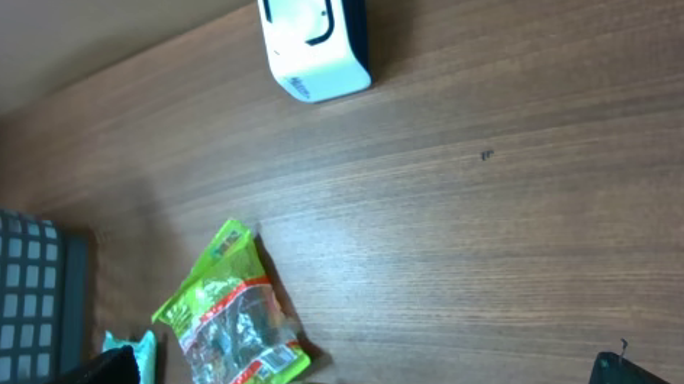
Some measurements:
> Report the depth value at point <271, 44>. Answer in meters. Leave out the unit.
0.450
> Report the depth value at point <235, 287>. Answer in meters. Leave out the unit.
0.458
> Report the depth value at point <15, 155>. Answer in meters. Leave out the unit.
0.854
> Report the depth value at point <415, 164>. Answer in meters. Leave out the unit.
0.420
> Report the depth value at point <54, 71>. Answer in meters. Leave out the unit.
0.756
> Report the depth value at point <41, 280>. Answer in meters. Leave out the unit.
0.607
